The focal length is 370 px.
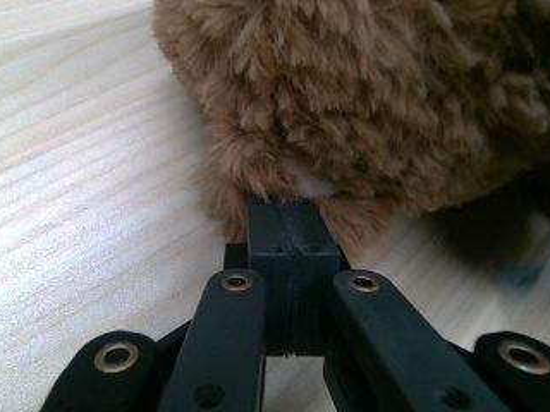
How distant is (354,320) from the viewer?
62mm

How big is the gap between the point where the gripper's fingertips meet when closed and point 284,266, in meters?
0.037

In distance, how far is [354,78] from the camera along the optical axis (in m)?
0.085

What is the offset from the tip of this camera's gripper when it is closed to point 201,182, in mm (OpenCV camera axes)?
(-24, -15, 1)

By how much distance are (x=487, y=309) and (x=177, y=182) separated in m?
0.113

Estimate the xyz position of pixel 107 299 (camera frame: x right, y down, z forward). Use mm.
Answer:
(-46, 26, 99)

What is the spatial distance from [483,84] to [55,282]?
4.93 inches

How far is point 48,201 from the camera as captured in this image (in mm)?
108

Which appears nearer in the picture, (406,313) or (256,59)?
(406,313)

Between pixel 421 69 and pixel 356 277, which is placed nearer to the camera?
pixel 356 277

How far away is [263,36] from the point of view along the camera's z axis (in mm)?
85

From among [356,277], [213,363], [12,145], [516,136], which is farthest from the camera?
[12,145]

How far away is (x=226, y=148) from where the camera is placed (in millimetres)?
99

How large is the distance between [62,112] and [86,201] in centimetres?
3.9

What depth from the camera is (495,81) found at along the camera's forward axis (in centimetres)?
10.2

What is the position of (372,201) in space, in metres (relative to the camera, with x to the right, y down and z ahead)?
(0.027, -0.001, 0.108)

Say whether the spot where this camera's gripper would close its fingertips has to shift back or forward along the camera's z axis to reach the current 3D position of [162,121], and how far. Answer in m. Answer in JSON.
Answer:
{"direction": "forward", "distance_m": 0.023}

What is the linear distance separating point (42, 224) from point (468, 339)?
0.414 ft

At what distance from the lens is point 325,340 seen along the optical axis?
78 millimetres

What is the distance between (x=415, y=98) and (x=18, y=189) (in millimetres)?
118

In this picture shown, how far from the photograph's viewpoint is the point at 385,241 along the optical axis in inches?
4.86

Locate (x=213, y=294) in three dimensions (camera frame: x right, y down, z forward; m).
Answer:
(-0.011, 0.016, 0.067)

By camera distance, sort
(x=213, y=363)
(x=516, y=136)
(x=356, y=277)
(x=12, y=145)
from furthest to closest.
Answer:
(x=12, y=145)
(x=516, y=136)
(x=356, y=277)
(x=213, y=363)

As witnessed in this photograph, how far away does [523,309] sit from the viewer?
13.5 cm

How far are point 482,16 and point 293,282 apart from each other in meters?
0.082

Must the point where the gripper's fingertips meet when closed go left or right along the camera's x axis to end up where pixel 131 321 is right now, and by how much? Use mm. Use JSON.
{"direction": "left", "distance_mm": 39}
